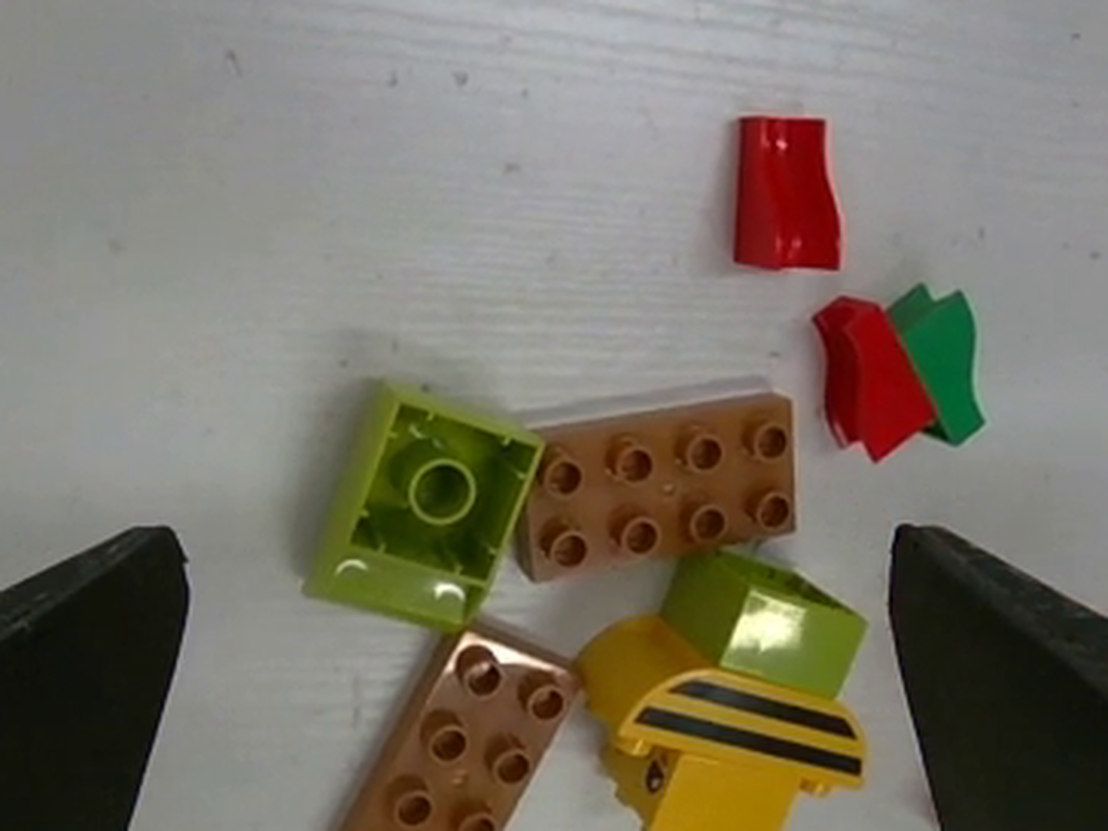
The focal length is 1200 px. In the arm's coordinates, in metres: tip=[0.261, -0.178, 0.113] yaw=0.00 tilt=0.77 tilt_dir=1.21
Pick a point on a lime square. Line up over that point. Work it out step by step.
Lime square: pixel (424, 500)
Where the gripper would land: (398, 435)
Error right in the image ≈ 0.004 m
Error up in the image ≈ -0.013 m
Image right, in the arm's axes = (cos(yaw), sin(yaw)) = (cos(0.00), sin(0.00)) = (1.000, 0.000)
Image up, in the arm's axes = (-sin(yaw), cos(yaw)) = (0.000, 1.000)
Move = error right × image right + error up × image up = 0.004 × (1.000, 0.000) + (-0.013) × (0.000, 1.000) = (0.004, -0.013) m
New position = tip + move = (0.261, -0.178) + (0.004, -0.013) = (0.265, -0.191) m
Distance to move = √(0.004² + (-0.013)²) = 0.014 m
Lined up to begin with (within 0.02 m)? 0.014 < 0.02, so yes
